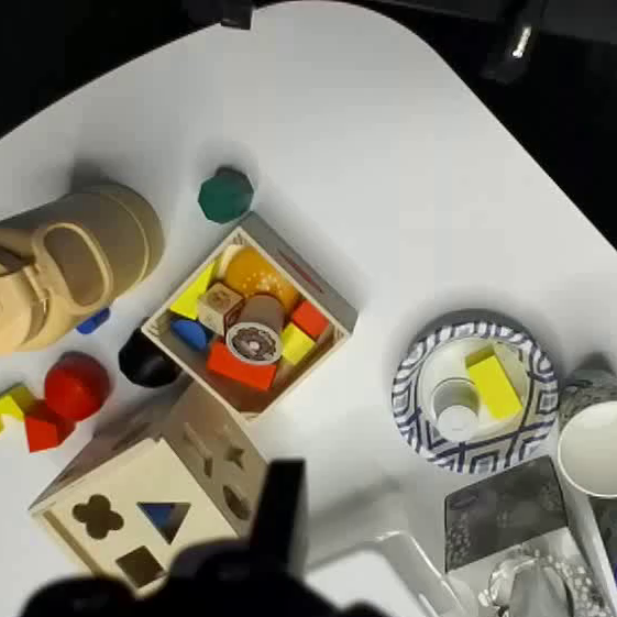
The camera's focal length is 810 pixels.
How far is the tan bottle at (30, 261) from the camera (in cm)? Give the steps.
Real size ~ 8.9 cm
Edges: (13, 217), (60, 337)
Apparent size = sqrt((60 - 13)**2 + (337 - 217)**2) = 129 px
Distance = focal length * real size / apparent size = 810 * 8.9 / 129 = 55.9 cm
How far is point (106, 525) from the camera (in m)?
0.699
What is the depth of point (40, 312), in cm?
52.9
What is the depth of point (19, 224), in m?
0.563
